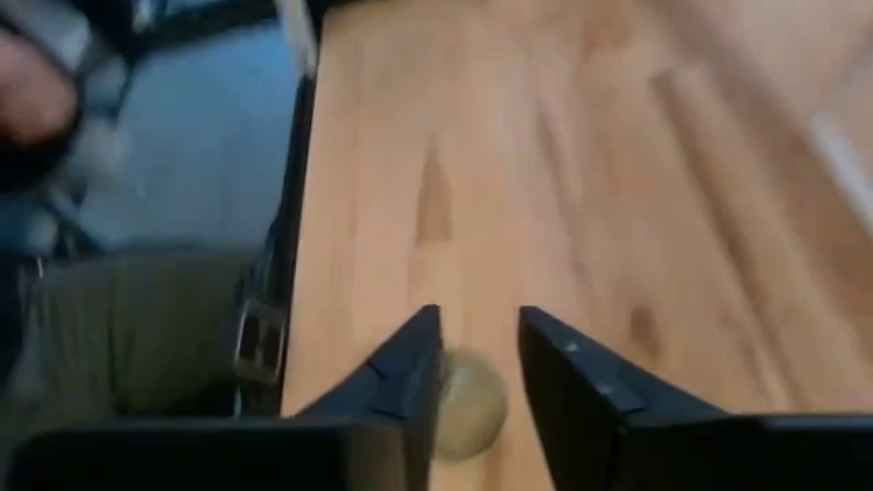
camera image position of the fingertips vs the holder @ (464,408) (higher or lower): Higher.
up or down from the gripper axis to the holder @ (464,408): Down.
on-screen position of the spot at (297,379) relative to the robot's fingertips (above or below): Below.
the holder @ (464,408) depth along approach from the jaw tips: 12.9 cm.
